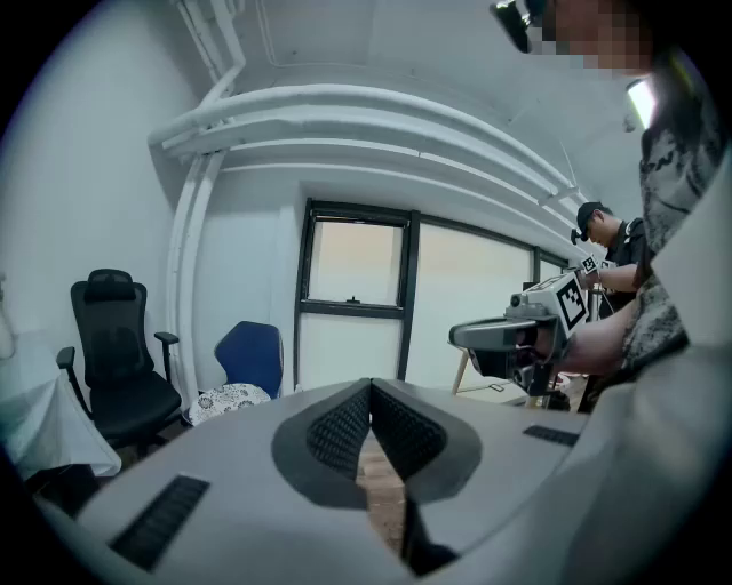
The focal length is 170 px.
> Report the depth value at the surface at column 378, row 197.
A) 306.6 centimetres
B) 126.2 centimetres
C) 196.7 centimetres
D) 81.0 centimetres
B
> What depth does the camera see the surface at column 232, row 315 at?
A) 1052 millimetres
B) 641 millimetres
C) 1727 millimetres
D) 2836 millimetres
A
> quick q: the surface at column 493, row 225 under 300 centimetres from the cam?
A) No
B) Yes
B
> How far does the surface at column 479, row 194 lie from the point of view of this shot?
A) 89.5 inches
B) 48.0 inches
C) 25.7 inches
B
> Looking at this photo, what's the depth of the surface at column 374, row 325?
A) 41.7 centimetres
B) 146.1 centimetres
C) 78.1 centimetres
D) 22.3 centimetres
B
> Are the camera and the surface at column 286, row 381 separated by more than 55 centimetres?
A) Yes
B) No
A
